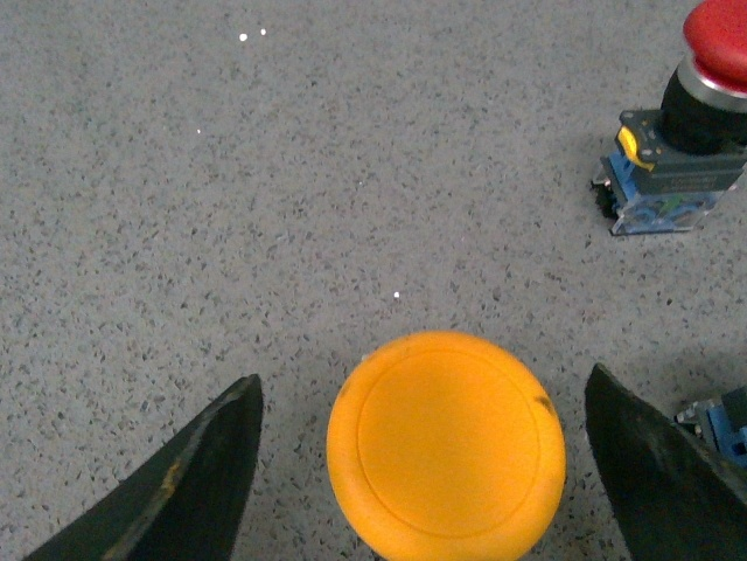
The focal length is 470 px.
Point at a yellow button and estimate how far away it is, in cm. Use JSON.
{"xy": [446, 442], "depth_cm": 7.4}
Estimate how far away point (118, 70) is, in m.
0.244
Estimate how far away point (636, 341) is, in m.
0.159
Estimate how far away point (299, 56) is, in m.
0.247
